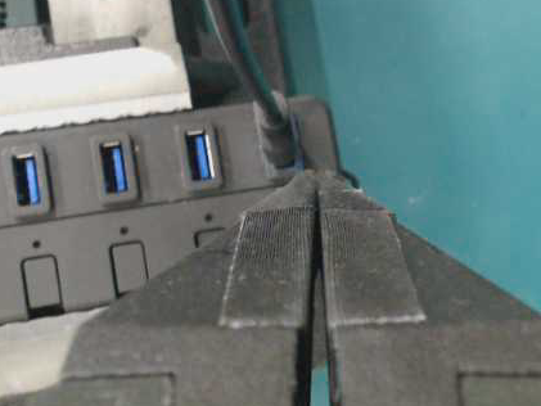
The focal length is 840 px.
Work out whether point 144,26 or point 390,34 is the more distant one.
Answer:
point 390,34
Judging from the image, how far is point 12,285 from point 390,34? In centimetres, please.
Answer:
15.0 cm
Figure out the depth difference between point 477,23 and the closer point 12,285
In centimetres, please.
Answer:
8.1 cm
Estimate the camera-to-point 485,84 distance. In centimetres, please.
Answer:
28.3 cm
